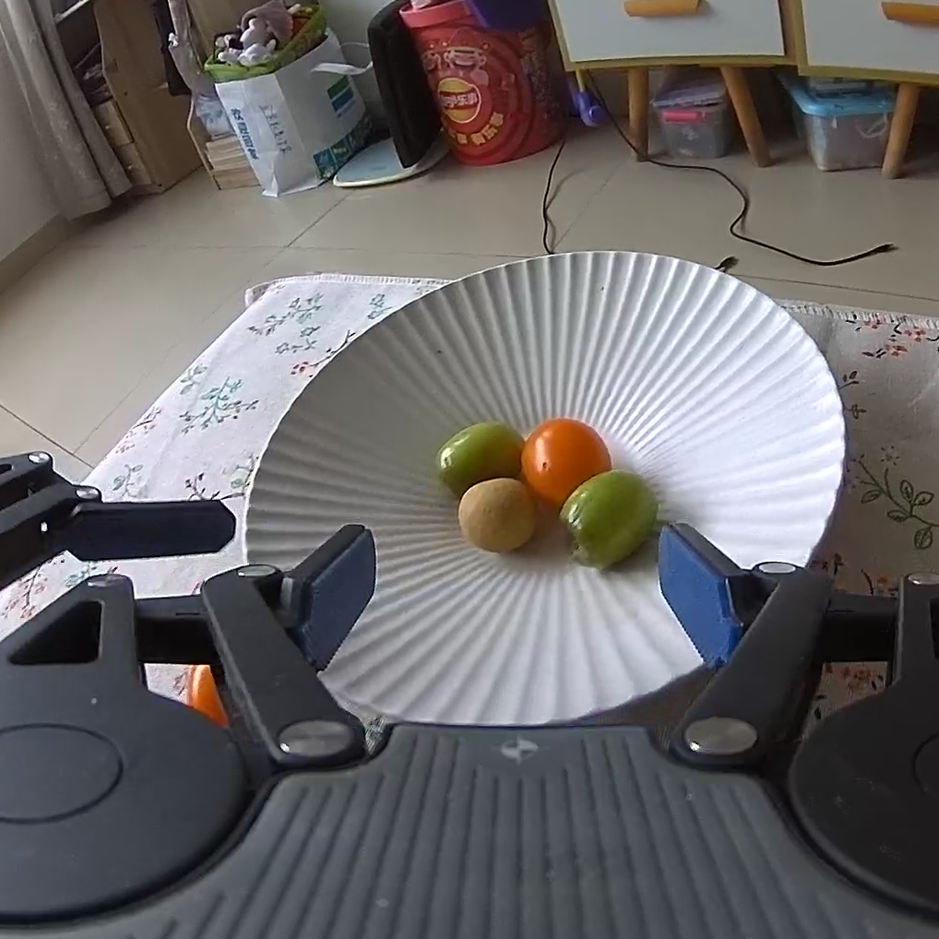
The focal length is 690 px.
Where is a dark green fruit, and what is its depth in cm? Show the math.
Pixel: (606, 515)
Opposite edges: (573, 535), (654, 495)
Size in the image = √((654 − 573)² + (535 − 495)²) = 90 px
True size ≈ 2.9 cm
Depth = focal length × true size / size in the image = 690 × 2.9 / 90 = 22.2 cm
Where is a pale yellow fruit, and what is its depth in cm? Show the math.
Pixel: (499, 515)
Opposite edges: (458, 516), (534, 516)
Size in the image = 534 − 458 = 76 px
True size ≈ 2.5 cm
Depth = focal length × true size / size in the image = 690 × 2.5 / 76 = 22.7 cm
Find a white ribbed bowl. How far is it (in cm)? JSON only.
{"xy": [708, 394], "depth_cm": 24.3}
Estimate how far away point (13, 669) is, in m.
0.053
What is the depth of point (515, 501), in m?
0.228
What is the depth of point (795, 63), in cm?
87.7
